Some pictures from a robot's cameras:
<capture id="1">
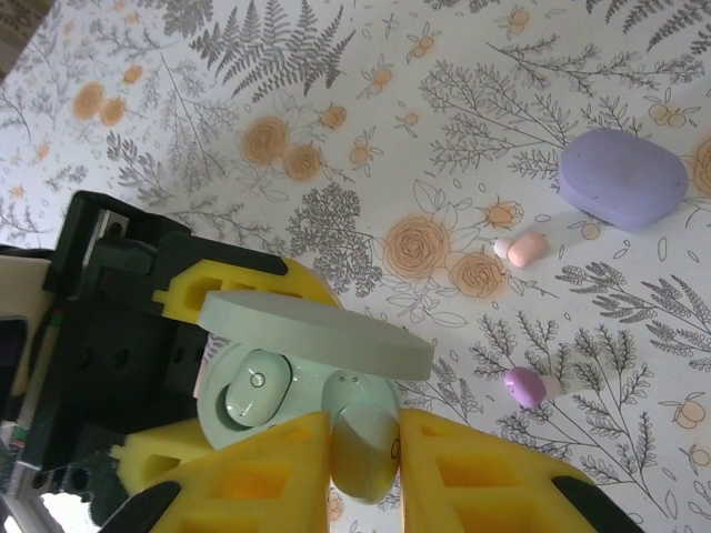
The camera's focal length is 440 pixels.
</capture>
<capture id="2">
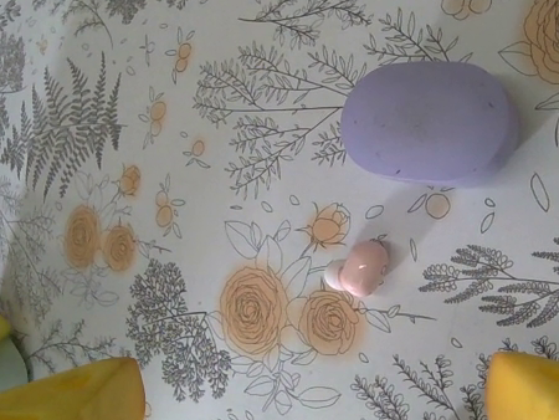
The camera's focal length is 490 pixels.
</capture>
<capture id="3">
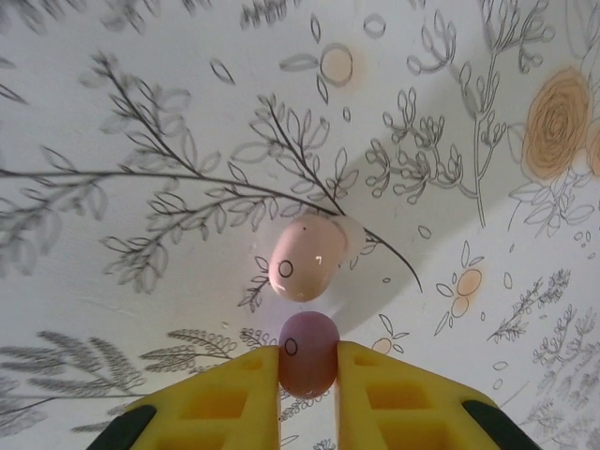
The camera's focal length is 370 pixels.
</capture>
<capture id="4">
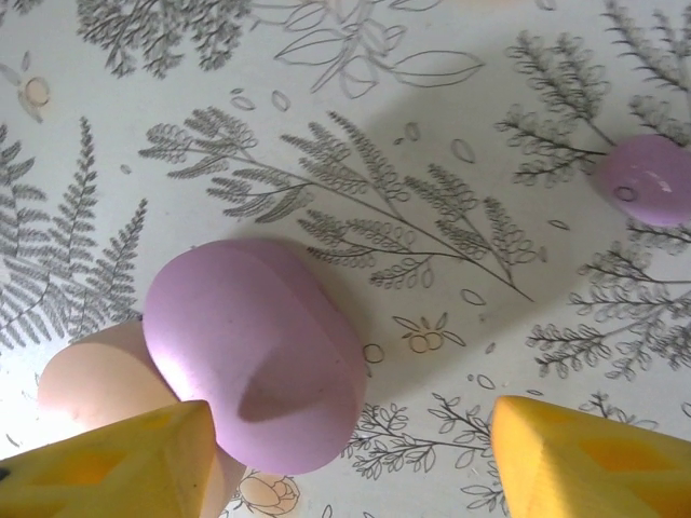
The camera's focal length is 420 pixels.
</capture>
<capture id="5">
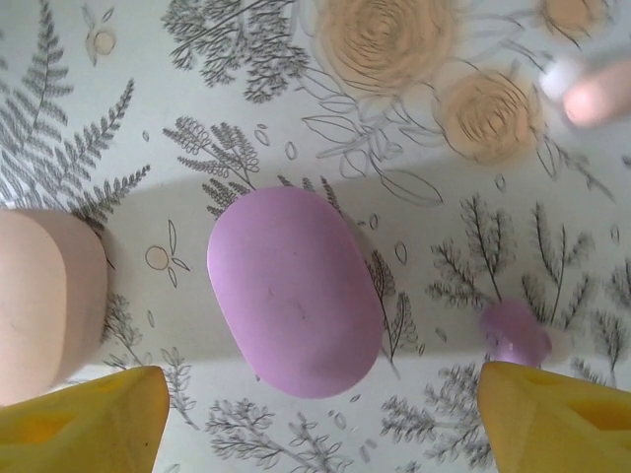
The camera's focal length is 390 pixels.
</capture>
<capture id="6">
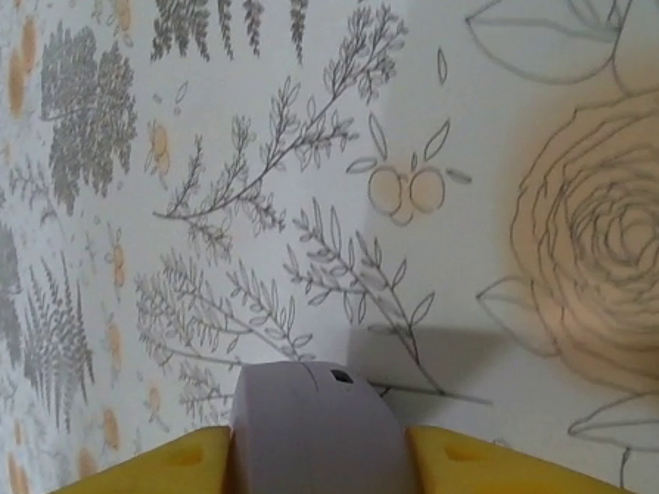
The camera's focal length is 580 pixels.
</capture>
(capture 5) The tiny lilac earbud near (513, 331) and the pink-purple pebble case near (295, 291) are 6.3 centimeters apart.
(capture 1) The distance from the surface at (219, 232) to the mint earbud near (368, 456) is 26.8 centimeters.
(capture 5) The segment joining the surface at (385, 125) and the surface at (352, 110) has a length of 1.1 centimeters.
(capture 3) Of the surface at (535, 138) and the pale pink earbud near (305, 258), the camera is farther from the surface at (535, 138).
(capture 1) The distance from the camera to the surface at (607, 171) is 21.6 centimeters.
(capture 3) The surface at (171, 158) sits 7.6 centimeters from the camera.
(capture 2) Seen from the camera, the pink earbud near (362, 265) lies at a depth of 17.8 centimeters.
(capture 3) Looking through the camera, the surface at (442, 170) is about 11.2 centimeters away.
